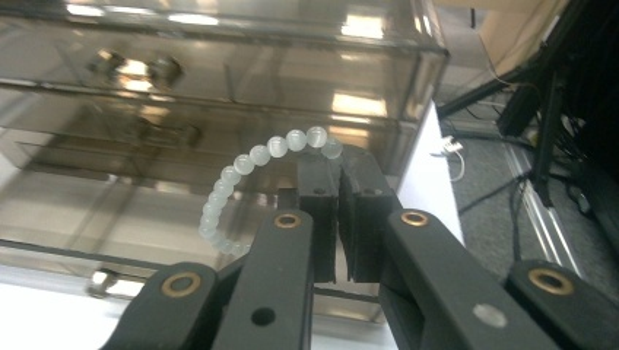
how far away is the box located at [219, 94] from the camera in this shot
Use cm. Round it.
14 centimetres
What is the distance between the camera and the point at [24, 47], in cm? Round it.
13 centimetres
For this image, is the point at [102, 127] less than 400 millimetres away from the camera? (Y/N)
Y
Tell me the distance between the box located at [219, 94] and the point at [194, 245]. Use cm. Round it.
8 centimetres
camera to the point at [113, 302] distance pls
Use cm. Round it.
15 centimetres
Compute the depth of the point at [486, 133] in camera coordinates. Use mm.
1358 millimetres
